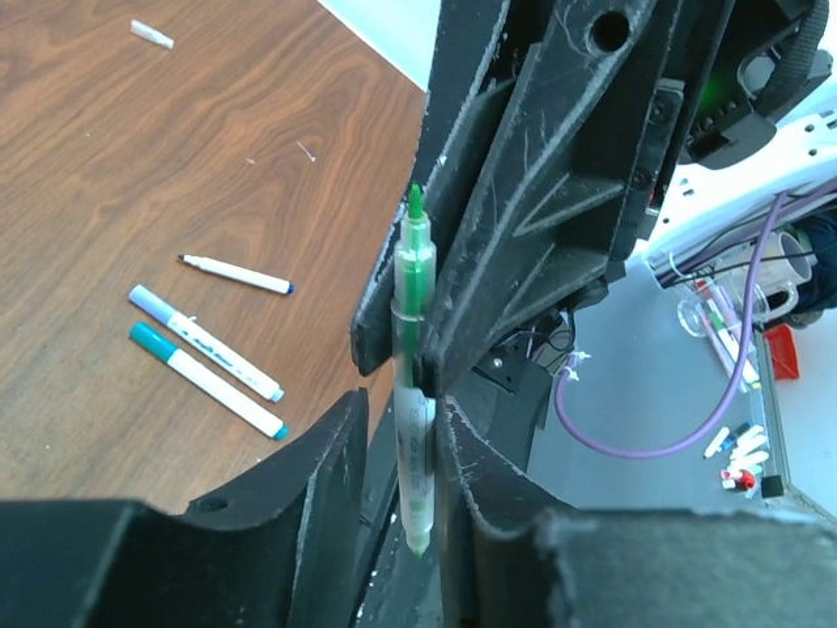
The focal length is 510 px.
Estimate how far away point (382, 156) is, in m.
0.553
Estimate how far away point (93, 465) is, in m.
0.293
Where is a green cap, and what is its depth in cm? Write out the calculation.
Pixel: (158, 346)
Edges: (132, 327), (172, 355)
Span in pixels = sqrt((172 - 132)^2 + (355 - 327)^2) = 49 px
Real span ≈ 3.1 cm
Depth = focal length * real span / span in pixels = 510 * 3.1 / 49 = 32.3 cm
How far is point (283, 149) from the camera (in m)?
0.476
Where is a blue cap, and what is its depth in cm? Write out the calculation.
Pixel: (140, 295)
Edges: (132, 289), (170, 317)
Span in pixels = sqrt((170 - 132)^2 + (317 - 289)^2) = 47 px
Real span ≈ 3.1 cm
Depth = focal length * real span / span in pixels = 510 * 3.1 / 47 = 33.6 cm
